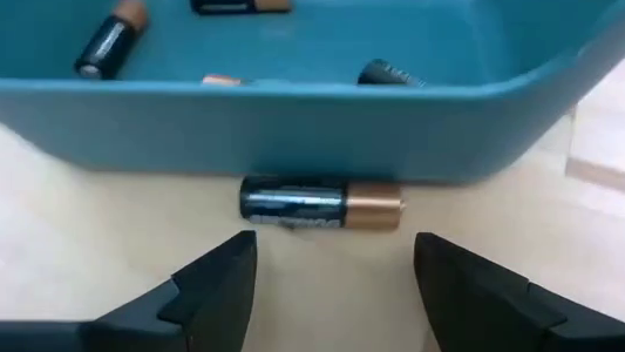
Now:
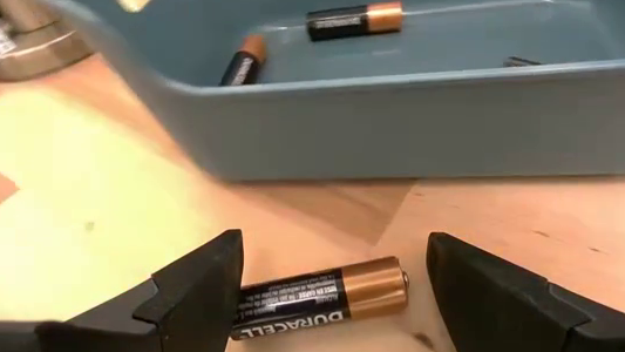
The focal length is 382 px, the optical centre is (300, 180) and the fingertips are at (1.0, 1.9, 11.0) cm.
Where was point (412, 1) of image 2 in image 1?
out of view
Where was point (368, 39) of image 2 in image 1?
[256, 18]
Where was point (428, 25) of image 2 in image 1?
[318, 6]
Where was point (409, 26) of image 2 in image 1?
[299, 6]
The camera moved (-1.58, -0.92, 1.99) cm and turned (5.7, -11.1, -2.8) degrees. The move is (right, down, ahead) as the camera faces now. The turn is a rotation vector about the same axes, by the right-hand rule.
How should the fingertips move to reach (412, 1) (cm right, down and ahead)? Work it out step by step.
Match in image 1: out of view, so can't triangulate
Estimated depth ≈ 18.8 cm
Right of the camera = (x - centre x) * depth / focal length = (412 - 300) * 18.8 / 382 = 5.5 cm
Down from the camera = (y - centre y) * depth / focal length = (1 - 180) * 18.8 / 382 = -8.8 cm
From the fingertips = (right, down, depth) - fingertips = (5.5, -8.8, 18.8) - (1.0, 1.9, 11.0) = (4.5, -10.7, 7.8) cm
If I closed now, would that point be between the fingertips? no
